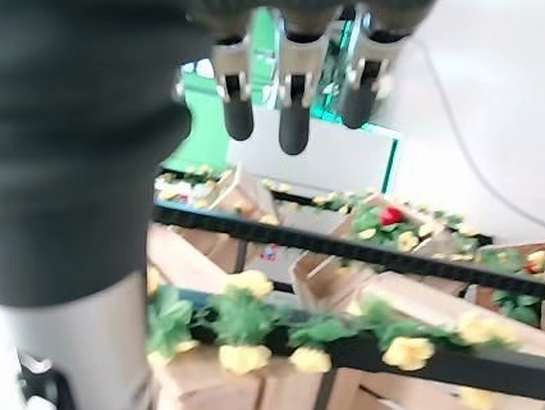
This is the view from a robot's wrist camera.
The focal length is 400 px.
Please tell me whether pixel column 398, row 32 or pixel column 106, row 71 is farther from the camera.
pixel column 398, row 32

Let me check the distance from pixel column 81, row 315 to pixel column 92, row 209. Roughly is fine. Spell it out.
one inch

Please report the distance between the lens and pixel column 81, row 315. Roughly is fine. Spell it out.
three inches

